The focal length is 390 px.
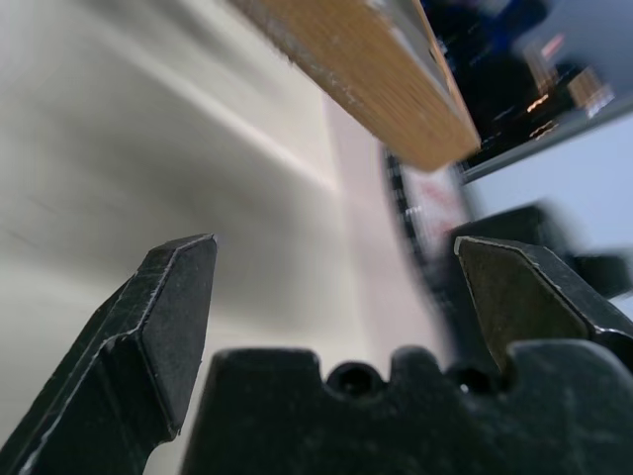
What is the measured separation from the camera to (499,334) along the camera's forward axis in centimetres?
8.6

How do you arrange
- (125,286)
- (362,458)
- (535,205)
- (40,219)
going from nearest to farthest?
(362,458) < (125,286) < (40,219) < (535,205)

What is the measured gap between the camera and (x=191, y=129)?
0.21 m

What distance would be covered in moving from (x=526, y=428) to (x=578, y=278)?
1.48 inches

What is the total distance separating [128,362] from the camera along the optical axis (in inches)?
2.35

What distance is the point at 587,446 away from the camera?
1.72 inches

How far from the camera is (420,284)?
0.36m

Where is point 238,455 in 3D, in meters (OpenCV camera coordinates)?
(-0.008, 0.024, 0.042)

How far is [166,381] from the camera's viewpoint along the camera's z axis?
0.220 ft

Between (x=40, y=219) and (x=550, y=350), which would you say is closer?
(x=550, y=350)

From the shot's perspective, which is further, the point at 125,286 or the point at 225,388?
the point at 125,286

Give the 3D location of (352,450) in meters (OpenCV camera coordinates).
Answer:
(0.005, 0.024, 0.044)

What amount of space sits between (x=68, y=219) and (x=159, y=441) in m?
0.10

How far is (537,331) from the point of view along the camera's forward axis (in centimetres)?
7.1

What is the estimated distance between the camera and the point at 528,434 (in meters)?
0.04

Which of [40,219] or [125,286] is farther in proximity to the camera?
[40,219]

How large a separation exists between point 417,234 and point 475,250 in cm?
28.3

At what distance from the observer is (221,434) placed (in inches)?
1.73

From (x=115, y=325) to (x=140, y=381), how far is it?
1.0 centimetres

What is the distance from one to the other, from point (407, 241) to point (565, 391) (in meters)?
0.34

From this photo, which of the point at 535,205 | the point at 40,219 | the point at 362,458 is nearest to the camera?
the point at 362,458

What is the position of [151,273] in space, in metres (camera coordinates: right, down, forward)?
(-0.029, 0.007, 0.071)
